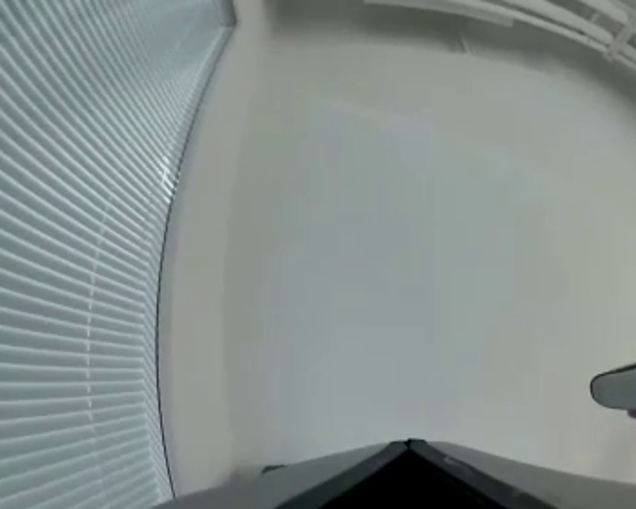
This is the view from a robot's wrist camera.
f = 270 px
Report the point-to-point distance between the surface at (294, 457) and the surface at (458, 329).
=> Approximately 63.4 cm.
Depth reading at the surface at (256, 334)?
=> Approximately 82.9 cm.
If I'm looking through this camera, how far away is the surface at (294, 457)?
=> Approximately 68.2 cm.
distance from camera to the surface at (305, 174)?
=> Approximately 101.4 cm.
Assess if the surface at (174, 139) is at a larger distance from the camera than the surface at (527, 81). Write 1 for yes and 0 for no.
=> 0
Is the surface at (458, 329) or is the surface at (587, 104) the farther one from the camera?
=> The surface at (587, 104).
How far does the surface at (305, 174) sit from the surface at (256, 334)?
=> Approximately 57.1 cm.
How far is the surface at (527, 81) from the surface at (174, 139)?
=> Approximately 163.4 cm.
